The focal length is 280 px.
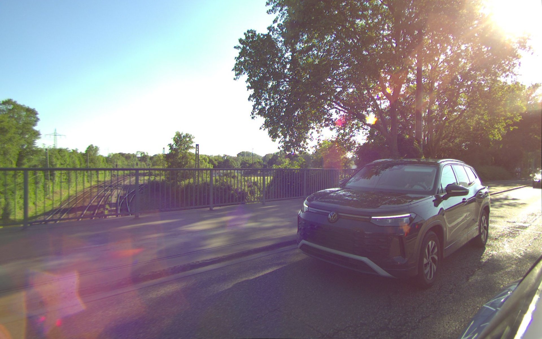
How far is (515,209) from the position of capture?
32.5 feet

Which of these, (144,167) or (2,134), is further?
(2,134)

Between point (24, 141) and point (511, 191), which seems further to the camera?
point (24, 141)

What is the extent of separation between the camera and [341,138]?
25.4m

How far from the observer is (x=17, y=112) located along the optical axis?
49.4 m

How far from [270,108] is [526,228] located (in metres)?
13.0

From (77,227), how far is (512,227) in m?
39.9

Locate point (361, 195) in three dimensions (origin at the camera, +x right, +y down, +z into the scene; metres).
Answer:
(1.33, 0.40, 3.98)

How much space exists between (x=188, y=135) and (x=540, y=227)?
60481mm

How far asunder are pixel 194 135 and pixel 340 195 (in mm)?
61524

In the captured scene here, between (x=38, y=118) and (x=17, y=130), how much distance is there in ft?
18.0

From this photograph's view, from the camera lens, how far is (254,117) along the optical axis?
662 inches

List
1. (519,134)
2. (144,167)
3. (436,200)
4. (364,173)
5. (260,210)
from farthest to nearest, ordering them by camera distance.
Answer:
(519,134)
(260,210)
(144,167)
(364,173)
(436,200)

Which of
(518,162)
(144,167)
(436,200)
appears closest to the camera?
(436,200)

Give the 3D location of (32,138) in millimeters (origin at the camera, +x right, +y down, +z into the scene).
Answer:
(-46151, -5327, 54970)

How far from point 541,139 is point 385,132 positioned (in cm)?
3596

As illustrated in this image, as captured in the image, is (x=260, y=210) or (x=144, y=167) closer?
(x=144, y=167)

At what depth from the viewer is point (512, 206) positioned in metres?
10.6

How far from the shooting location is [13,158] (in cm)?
5269

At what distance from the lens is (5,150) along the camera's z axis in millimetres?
44778

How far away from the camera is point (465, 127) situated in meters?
28.4

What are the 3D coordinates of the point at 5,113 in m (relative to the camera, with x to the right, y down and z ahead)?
(-45.31, -8.83, 48.49)

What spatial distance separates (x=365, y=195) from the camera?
3999 millimetres
